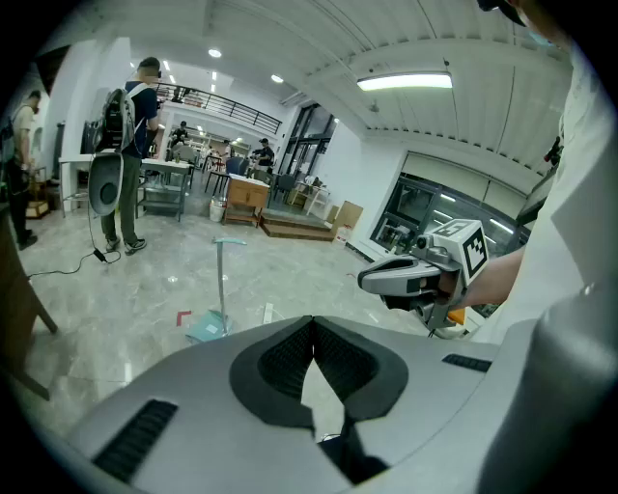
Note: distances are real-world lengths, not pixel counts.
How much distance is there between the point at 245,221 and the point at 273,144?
512.1cm

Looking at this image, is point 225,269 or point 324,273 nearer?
point 225,269

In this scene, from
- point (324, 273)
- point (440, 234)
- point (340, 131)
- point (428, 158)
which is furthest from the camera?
point (340, 131)

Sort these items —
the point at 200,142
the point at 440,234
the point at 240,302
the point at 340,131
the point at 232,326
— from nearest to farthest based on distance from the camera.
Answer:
the point at 440,234 → the point at 232,326 → the point at 240,302 → the point at 340,131 → the point at 200,142

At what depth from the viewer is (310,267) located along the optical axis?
1.910m

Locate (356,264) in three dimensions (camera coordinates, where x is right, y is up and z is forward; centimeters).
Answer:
(84.4, -34.1, 258.5)

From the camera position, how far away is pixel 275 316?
1.047 metres

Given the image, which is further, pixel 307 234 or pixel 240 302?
pixel 307 234

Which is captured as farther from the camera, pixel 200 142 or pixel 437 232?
pixel 200 142

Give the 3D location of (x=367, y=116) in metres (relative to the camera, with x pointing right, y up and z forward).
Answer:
(1.223, 2.801, 2.410)

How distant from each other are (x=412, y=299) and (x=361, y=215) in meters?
3.288

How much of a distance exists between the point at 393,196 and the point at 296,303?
3043 mm

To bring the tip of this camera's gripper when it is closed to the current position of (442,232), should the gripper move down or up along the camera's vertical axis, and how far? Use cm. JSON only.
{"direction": "up", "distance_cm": 7.5}

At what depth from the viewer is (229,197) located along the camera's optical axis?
1920 mm

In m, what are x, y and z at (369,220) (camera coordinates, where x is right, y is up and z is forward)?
(1.303, 0.571, 3.085)

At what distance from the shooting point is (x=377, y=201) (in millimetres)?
2957

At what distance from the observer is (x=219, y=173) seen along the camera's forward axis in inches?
84.49

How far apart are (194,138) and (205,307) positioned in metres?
6.913

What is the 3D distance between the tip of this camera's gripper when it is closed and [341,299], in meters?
1.549

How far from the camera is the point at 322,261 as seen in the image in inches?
86.34

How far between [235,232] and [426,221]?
11.323ft

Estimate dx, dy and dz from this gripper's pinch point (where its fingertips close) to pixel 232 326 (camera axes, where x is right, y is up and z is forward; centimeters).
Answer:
(-52.3, -47.9, 71.8)

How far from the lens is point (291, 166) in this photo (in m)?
5.295

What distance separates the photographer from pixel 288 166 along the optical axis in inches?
207.40

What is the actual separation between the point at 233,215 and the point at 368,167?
3.081 meters

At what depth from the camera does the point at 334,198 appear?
376.7cm

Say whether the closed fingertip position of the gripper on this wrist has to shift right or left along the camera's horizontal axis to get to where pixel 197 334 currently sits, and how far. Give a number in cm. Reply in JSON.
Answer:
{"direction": "left", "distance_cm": 68.7}
